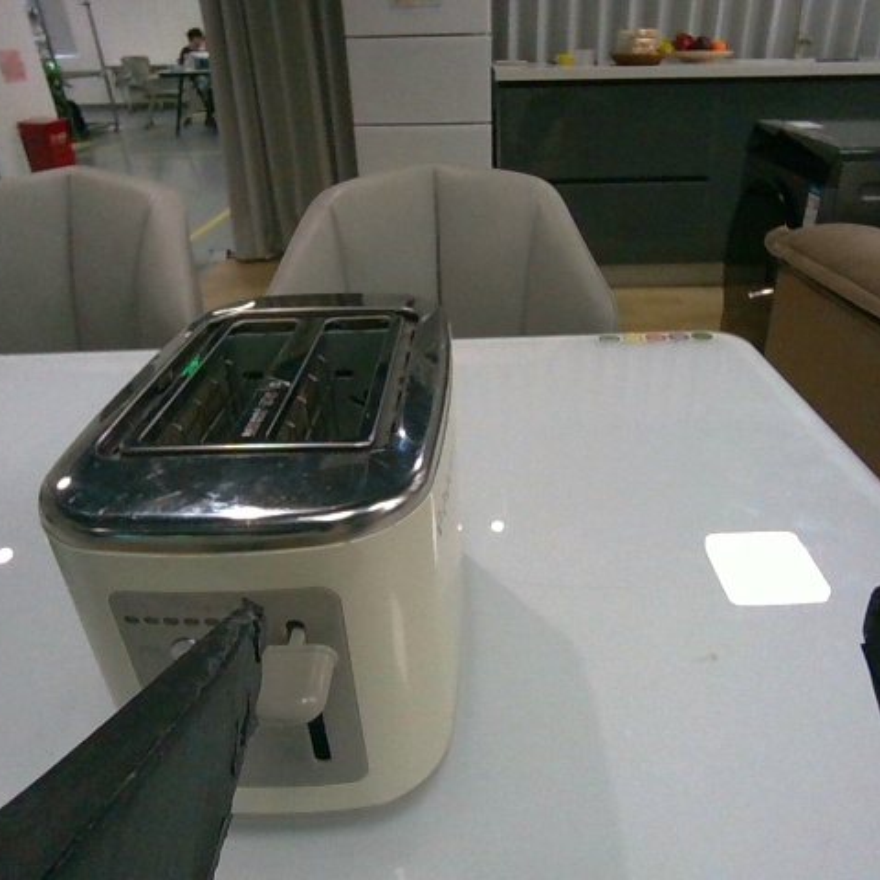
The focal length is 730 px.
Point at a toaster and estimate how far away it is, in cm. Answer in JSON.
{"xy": [270, 466], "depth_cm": 26.9}
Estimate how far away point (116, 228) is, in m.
1.000
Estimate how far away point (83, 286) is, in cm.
103.3
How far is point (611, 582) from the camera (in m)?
0.501
